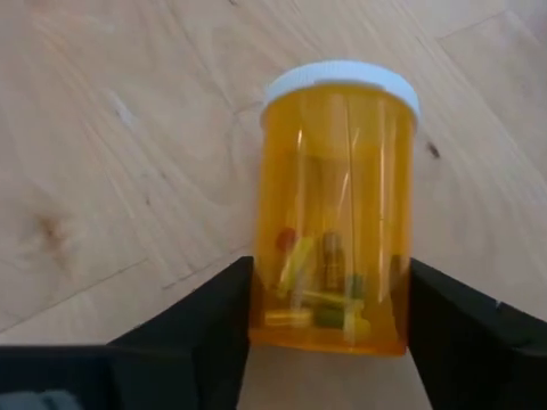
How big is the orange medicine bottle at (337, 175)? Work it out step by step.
Physical size ≈ 6.7 cm
Endpoints: (328, 351), (344, 60)
Size in pixels = sqrt((344 - 328)^2 + (351 - 60)^2) = 291 px
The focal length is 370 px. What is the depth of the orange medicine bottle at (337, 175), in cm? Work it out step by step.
Depth = focal length * physical size / size in pixels = 370 * 6.7 / 291 = 8.5 cm
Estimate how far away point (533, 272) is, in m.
0.129
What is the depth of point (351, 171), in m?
0.087
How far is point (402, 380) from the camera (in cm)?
11.0
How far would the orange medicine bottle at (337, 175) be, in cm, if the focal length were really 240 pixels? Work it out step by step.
Depth = focal length * physical size / size in pixels = 240 * 6.7 / 291 = 5.5 cm
